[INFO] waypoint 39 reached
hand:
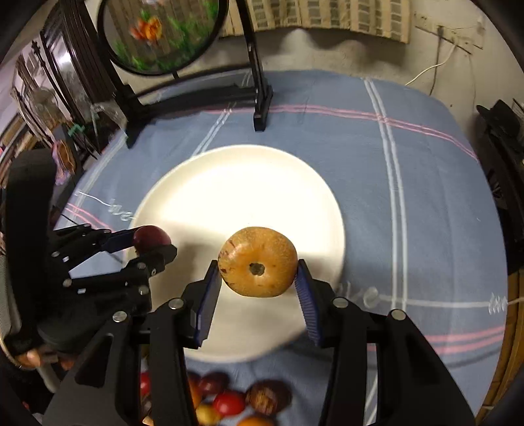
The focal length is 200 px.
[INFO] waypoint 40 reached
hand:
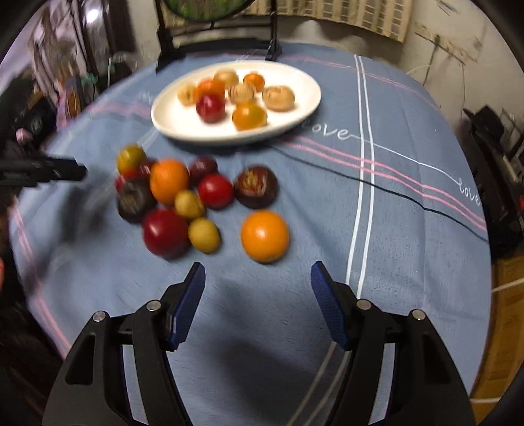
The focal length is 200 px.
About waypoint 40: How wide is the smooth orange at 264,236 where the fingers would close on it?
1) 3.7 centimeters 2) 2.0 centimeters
1)

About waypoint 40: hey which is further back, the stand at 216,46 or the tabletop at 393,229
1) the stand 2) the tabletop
1)

